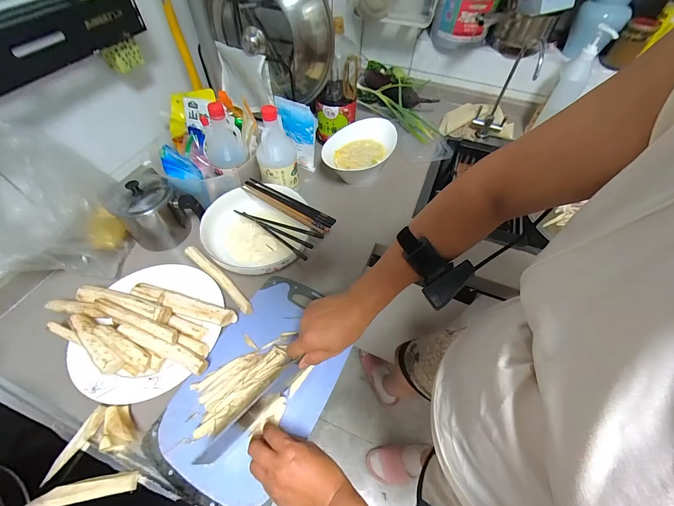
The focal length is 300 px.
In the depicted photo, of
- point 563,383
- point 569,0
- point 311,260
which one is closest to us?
point 563,383

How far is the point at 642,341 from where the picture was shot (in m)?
0.178

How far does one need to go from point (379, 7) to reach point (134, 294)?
0.948 metres

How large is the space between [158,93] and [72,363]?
0.577 metres

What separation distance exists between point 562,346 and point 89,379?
622mm

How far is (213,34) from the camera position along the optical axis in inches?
26.96

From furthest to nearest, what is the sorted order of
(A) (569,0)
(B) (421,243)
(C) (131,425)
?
(A) (569,0) > (C) (131,425) > (B) (421,243)

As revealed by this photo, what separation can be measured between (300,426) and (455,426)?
9.00 inches

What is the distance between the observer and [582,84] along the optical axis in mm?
773

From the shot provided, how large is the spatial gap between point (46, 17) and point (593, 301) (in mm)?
754

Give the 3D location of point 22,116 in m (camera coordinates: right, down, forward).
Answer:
(-0.491, -0.213, 0.461)

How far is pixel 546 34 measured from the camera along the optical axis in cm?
83.7

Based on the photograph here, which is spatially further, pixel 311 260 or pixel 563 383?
pixel 311 260

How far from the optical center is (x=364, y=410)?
1177mm

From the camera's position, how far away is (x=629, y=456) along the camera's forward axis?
0.574ft

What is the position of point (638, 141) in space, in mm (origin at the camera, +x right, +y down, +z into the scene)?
(213, -79, 209)

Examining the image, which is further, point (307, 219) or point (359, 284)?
point (307, 219)

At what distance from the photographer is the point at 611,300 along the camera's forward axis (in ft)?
0.668

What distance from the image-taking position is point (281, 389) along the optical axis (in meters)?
0.462

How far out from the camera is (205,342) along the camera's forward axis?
0.499m

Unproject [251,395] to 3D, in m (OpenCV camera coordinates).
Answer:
(-0.131, 0.218, 0.453)

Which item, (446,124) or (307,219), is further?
(446,124)

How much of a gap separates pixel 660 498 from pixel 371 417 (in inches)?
44.46
